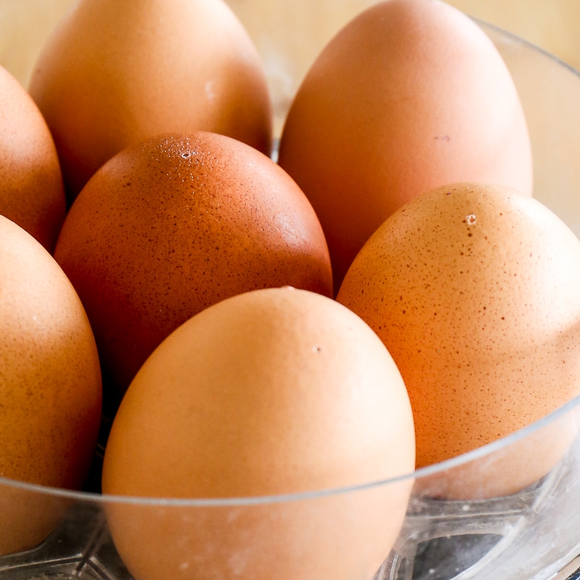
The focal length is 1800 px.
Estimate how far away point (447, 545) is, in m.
0.28
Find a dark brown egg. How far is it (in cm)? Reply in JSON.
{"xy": [184, 239], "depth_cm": 28.7}
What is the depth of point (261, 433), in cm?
25.1
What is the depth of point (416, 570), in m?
0.28
